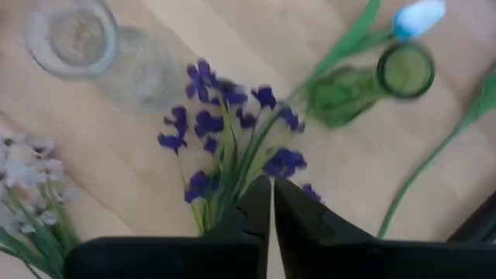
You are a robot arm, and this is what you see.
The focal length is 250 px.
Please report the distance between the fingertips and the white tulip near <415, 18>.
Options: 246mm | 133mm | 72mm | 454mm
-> 246mm
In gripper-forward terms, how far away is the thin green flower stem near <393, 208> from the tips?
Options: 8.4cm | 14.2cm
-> 14.2cm
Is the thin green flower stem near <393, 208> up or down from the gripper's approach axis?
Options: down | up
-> down
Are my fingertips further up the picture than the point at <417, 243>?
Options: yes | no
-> yes
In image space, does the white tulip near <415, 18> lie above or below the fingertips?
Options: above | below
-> above
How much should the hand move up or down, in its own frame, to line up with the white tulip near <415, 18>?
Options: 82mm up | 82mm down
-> 82mm up
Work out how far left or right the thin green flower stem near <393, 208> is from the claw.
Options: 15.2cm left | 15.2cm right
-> 15.2cm right
